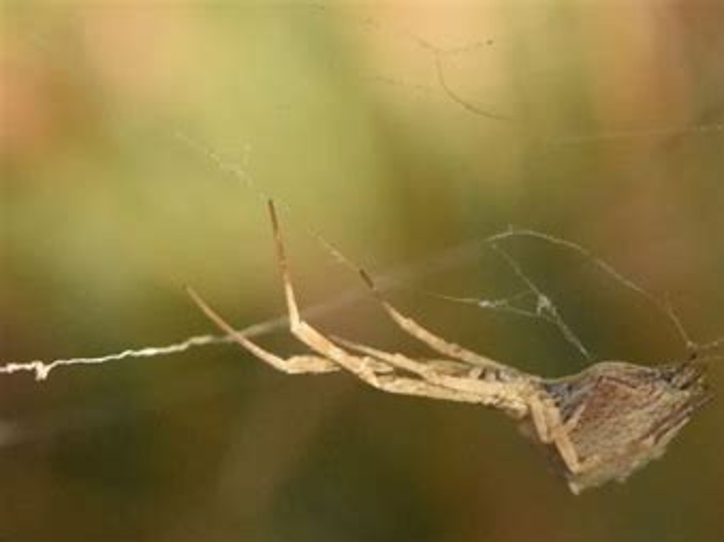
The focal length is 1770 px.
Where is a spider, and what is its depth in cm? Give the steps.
Location: (543, 408)
Edge pixels: (193, 297), (680, 429)
Size in the image = sqrt((680 - 193)**2 + (429 - 297)**2) = 505 px
Actual size ~ 1.5 cm
Depth = focal length * actual size / size in the image = 1770 * 1.5 / 505 = 5.3 cm
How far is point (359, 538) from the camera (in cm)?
6.5
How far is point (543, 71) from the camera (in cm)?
5.8
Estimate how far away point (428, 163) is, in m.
0.060
